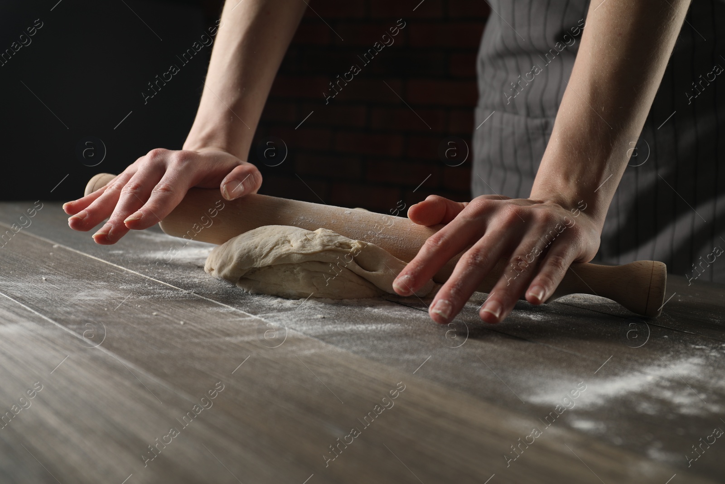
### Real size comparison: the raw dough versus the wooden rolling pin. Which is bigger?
wooden rolling pin

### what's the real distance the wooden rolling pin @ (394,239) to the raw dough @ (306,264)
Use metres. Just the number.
0.066

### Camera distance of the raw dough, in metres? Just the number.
0.540

